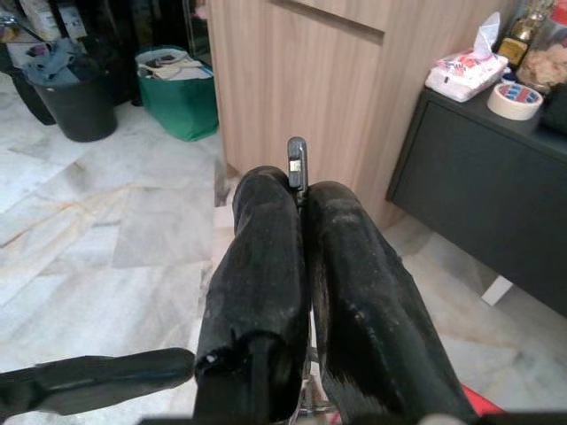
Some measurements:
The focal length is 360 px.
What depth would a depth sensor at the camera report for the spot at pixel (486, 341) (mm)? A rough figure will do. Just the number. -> 995
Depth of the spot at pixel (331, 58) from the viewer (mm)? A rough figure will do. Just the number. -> 741
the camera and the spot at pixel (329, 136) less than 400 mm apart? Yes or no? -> No
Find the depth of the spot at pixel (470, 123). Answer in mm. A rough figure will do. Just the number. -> 763
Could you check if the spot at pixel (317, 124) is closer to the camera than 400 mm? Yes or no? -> No
